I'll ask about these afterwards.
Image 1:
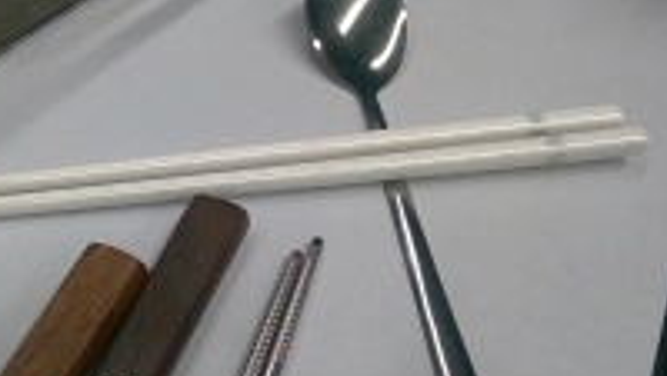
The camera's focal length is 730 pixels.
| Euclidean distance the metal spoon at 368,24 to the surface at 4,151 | 12.3 centimeters |
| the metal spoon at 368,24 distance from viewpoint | 24.6 centimeters |
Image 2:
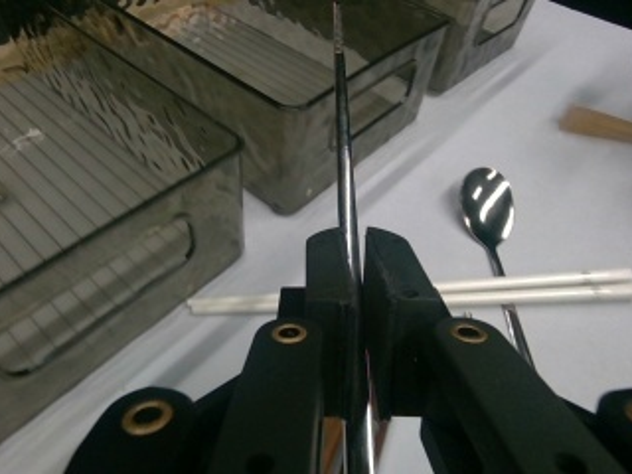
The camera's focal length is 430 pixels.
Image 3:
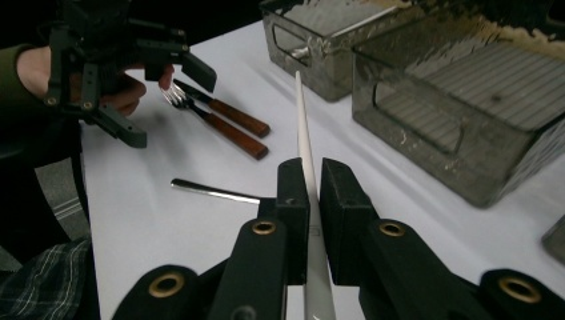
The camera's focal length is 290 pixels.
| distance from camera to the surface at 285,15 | 40.0 centimeters |
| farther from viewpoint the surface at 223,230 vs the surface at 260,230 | the surface at 223,230 |
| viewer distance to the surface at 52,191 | 130.3 centimeters |
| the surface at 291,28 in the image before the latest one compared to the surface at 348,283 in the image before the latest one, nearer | the surface at 348,283 in the image before the latest one |
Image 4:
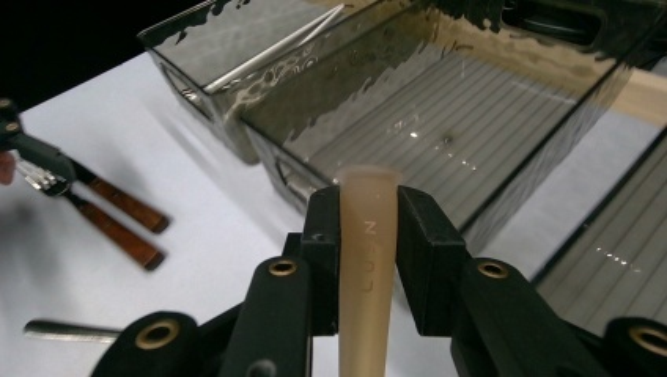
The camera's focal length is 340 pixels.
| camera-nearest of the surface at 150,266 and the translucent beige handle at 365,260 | the translucent beige handle at 365,260 |
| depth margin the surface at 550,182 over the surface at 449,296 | 16.9 centimeters |
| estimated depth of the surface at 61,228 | 28.7 centimeters |
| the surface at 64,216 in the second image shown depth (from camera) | 24.2 centimeters |
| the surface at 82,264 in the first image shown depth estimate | 16.2 centimeters |
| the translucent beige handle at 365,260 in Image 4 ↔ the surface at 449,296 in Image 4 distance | 2.1 centimeters |
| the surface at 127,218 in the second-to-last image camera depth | 25.9 centimeters |
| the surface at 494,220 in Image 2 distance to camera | 25.9 centimeters |
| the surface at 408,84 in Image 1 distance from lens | 24.9 centimeters |
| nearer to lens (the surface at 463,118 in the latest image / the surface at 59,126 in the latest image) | the surface at 463,118 in the latest image |
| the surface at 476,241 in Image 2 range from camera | 26.1 centimeters |
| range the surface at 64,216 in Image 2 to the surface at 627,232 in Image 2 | 34.9 centimeters |
